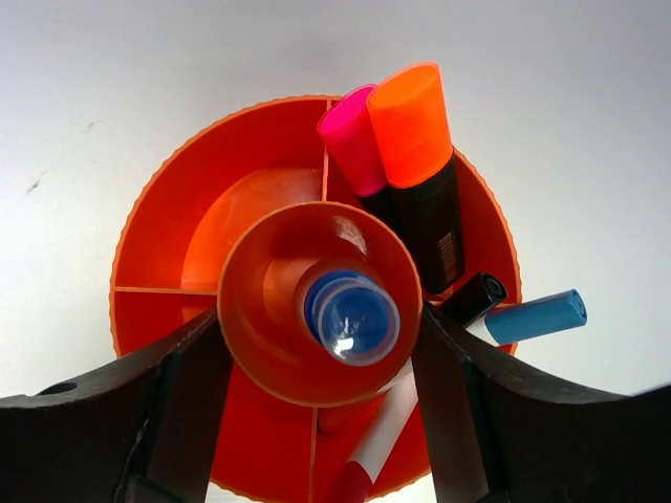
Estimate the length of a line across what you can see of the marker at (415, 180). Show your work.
Actual span ~ 2.3 cm
Opposite edges: (390, 185), (455, 174)
Span in pixels = sqrt((455 - 390)**2 + (185 - 174)**2) = 66 px
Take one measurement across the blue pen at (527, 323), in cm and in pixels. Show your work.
Actual span ~ 1.2 cm
Opposite edges: (522, 304), (531, 337)
Span in pixels = sqrt((531 - 522)**2 + (337 - 304)**2) = 34 px
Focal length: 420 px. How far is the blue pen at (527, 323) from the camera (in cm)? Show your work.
Distance from the camera = focal length * actual span / span in pixels = 420 * 1.2 / 34 = 14.8 cm
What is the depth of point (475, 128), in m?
0.261
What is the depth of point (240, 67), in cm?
24.4
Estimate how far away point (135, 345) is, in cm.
15.6
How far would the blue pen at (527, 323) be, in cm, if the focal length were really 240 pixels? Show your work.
Distance from the camera = focal length * actual span / span in pixels = 240 * 1.2 / 34 = 8.5 cm
